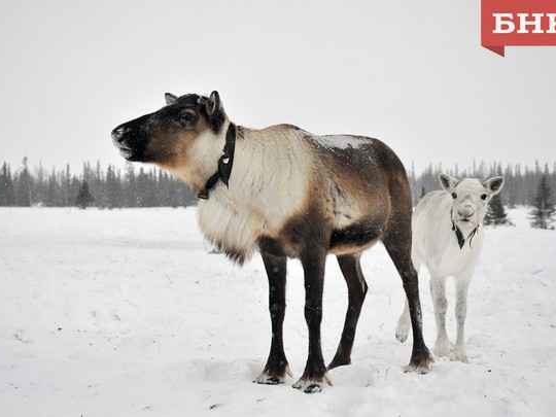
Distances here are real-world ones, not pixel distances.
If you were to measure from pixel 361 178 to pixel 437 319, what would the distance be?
124 inches

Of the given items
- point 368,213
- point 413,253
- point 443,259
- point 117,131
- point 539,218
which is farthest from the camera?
point 539,218

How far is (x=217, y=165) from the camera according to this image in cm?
414

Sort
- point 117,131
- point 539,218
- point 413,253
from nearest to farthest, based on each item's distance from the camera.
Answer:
point 117,131 → point 413,253 → point 539,218

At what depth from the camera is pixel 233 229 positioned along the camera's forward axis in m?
4.15

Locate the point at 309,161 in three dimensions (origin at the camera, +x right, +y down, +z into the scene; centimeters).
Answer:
(31, -46, 438)

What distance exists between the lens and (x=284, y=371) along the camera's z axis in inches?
172

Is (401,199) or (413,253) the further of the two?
(413,253)

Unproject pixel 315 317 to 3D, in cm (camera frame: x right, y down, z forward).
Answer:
(34, 99, 408)

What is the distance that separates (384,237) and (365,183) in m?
0.90

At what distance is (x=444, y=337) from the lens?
6.58 metres

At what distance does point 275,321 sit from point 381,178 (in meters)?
1.99

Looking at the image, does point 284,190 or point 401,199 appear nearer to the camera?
point 284,190

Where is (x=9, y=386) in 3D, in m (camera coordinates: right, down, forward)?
(-2.73, 1.81, 4.51)

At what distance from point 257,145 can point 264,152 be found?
0.10 m

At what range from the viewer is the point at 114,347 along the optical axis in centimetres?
652

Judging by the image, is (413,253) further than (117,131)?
Yes

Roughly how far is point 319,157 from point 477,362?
361 centimetres

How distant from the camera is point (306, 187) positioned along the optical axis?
417 centimetres

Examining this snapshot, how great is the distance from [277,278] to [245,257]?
0.44 m

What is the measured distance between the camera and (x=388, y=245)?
537 centimetres

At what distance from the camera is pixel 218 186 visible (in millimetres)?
4205

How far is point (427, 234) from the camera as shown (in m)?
7.41
